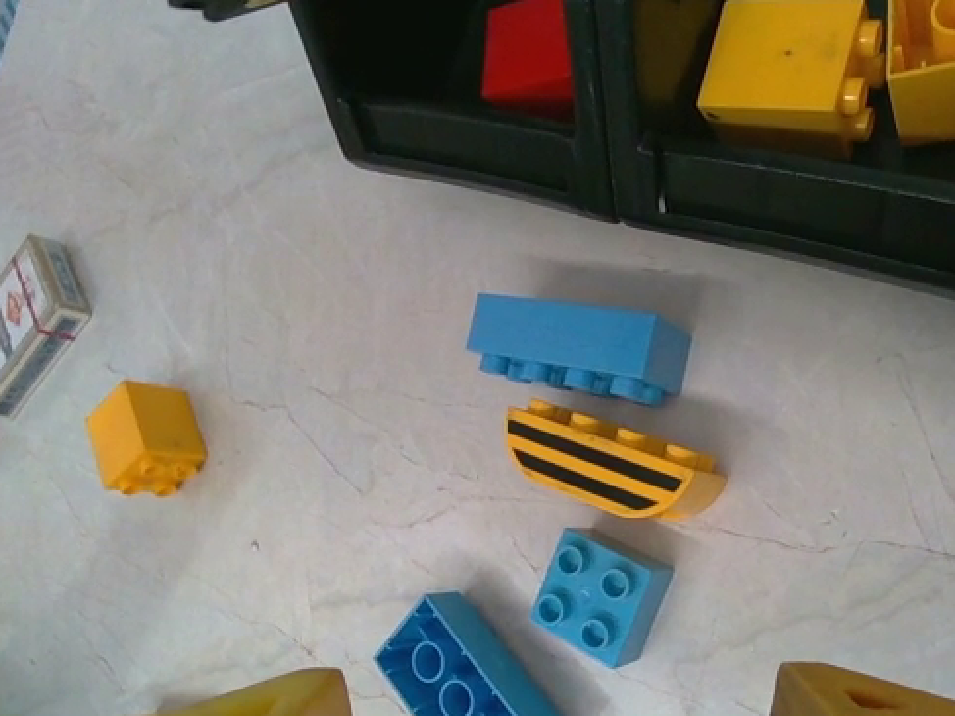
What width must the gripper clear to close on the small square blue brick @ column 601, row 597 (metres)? The width across the small square blue brick @ column 601, row 597 works out to 0.034 metres.
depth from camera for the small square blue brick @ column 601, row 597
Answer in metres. Looking through the camera, the small square blue brick @ column 601, row 597 is about 0.228 metres away.
